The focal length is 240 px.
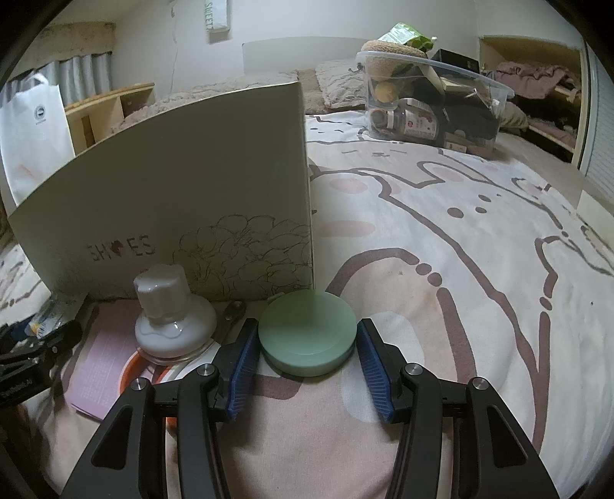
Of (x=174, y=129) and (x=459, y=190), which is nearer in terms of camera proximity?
(x=174, y=129)

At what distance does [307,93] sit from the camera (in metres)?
0.76

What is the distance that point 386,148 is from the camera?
1.319ft

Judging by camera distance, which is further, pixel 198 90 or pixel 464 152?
pixel 198 90

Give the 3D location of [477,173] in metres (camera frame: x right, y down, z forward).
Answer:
(0.294, -0.159, 0.315)

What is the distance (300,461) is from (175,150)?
5.35 inches

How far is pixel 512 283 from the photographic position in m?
0.13

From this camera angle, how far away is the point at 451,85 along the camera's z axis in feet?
1.07

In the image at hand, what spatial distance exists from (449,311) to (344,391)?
7.8cm

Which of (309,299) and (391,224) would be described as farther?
(391,224)

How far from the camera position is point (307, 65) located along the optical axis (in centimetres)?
88.8

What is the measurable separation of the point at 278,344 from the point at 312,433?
4.4 centimetres

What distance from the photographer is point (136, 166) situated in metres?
0.08

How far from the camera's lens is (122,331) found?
115 mm

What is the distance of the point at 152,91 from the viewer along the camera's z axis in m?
0.88

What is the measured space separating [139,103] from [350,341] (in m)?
1.63

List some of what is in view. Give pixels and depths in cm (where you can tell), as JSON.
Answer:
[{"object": "white bottle", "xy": [173, 319], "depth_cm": 10.2}, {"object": "round pale green tin", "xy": [303, 319], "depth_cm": 11.5}, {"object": "pink notebook", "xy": [100, 369]}, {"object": "spoon", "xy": [234, 311], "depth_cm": 13.5}]

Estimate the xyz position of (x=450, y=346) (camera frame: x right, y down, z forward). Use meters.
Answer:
(0.074, 0.043, 0.103)
